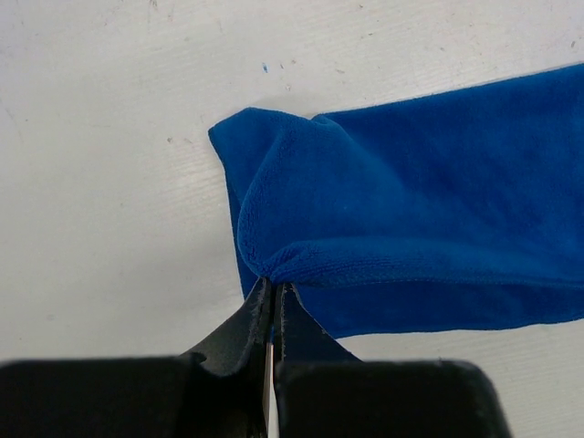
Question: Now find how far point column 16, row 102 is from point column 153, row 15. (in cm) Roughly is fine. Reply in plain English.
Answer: Somewhere around 11 cm.

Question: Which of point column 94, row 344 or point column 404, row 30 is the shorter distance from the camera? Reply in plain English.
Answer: Closer: point column 404, row 30

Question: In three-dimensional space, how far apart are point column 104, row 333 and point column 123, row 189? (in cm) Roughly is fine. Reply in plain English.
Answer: They're about 10 cm apart.

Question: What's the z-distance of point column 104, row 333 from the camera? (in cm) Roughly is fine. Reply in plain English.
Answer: Looks like 25 cm.

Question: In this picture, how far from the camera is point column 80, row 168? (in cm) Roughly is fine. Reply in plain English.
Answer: 24 cm.

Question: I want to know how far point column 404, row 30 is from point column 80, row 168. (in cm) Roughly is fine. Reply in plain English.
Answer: I get 23 cm.

